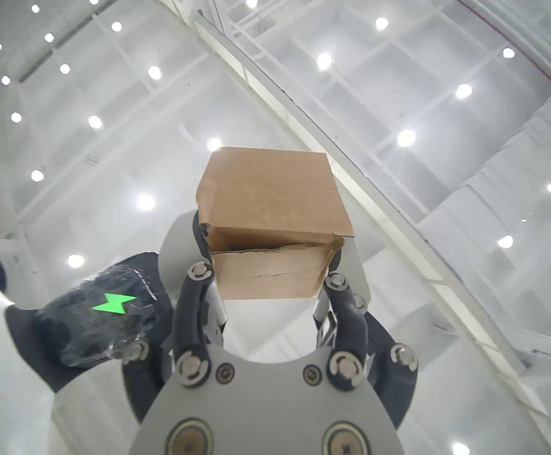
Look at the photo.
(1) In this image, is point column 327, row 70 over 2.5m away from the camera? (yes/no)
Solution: yes
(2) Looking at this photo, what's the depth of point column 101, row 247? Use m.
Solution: 5.95
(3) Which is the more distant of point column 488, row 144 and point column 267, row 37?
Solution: point column 267, row 37
